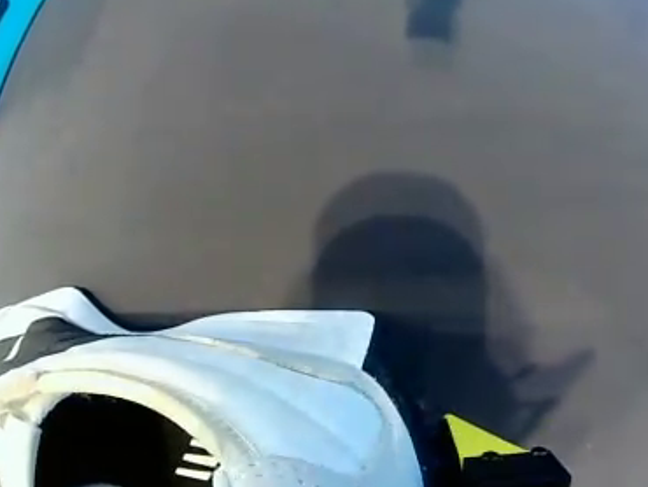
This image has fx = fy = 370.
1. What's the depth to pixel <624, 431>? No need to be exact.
0.11 metres, roughly.
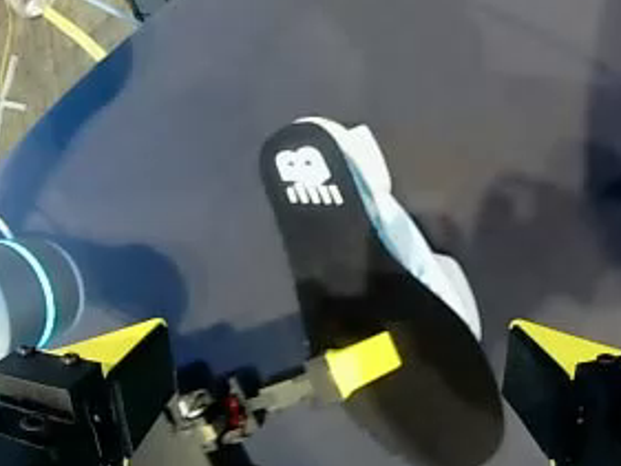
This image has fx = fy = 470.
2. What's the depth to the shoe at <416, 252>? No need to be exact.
0.40 metres, roughly.
